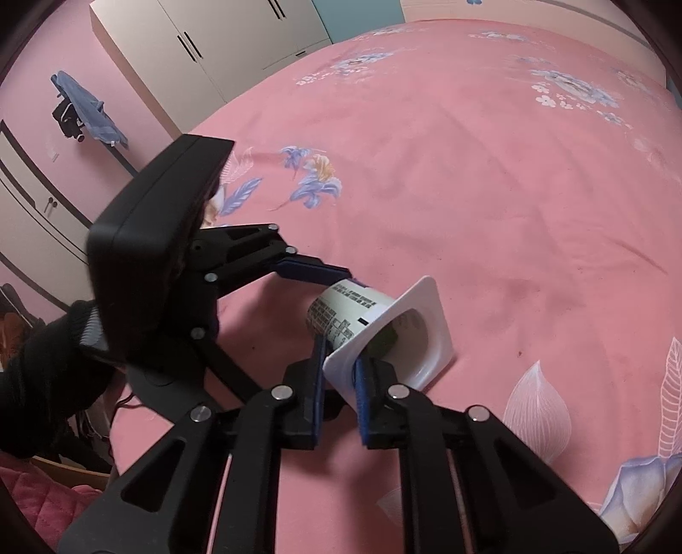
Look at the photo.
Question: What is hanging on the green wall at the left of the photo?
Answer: The wall is pink, not green; a blue cloth hangs there.

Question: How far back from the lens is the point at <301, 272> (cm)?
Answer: 18.2 centimeters.

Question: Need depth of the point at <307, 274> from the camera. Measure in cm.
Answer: 18.5 centimeters.

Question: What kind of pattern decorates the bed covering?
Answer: Flowers and leaves

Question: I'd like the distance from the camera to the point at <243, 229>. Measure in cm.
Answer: 18.1 centimeters.

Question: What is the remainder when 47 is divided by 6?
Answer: 5

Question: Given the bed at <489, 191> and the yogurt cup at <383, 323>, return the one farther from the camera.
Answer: The bed.

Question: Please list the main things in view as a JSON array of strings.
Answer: ["bed", "white plastic cup", "black gripper", "wardrobe", "blue cloth", "door"]

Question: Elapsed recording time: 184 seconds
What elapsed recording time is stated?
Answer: 184 seconds

